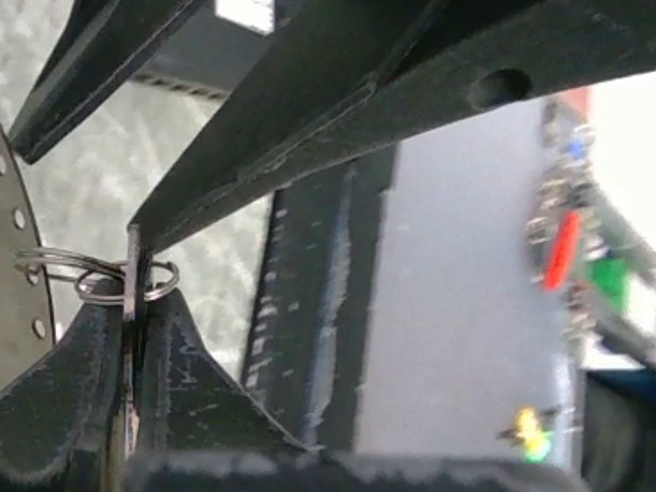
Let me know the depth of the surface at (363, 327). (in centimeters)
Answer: The depth is 56.1 cm.
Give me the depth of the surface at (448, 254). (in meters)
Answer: The depth is 0.680 m.
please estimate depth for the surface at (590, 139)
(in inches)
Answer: Somewhere near 39.5 in.
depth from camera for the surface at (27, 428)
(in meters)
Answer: Close to 0.077 m.
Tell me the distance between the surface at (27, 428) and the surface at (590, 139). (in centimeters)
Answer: Around 99.6 cm.
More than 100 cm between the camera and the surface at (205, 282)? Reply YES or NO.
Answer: NO
